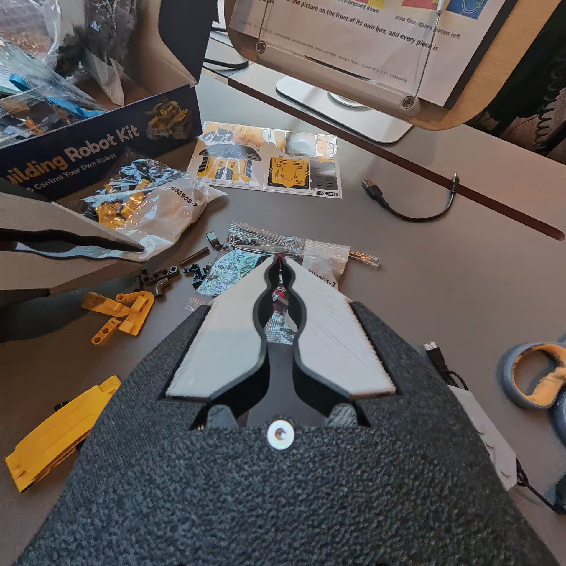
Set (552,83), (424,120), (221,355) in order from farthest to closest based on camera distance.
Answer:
(552,83)
(424,120)
(221,355)

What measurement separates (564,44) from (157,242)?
5.503 feet

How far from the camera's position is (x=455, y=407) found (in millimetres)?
61

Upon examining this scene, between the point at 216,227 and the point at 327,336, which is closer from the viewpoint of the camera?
the point at 327,336

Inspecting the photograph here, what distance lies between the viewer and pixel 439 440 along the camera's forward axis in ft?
0.178

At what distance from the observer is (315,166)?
0.314 metres

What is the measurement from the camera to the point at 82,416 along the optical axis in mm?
157

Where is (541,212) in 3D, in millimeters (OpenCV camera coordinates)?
(335, -91, 307)

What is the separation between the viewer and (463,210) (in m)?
0.298

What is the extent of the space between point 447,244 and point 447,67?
183 millimetres

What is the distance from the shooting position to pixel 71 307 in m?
0.204

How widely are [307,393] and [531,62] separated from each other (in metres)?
1.726

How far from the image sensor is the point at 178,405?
0.201 feet

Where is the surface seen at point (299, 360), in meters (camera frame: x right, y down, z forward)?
(0.005, 0.024, 0.073)

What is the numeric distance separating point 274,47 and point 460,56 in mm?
203

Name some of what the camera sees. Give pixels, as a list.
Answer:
- cable [417,219]

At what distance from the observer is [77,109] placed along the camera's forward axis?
256mm

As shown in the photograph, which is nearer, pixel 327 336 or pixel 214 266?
pixel 327 336
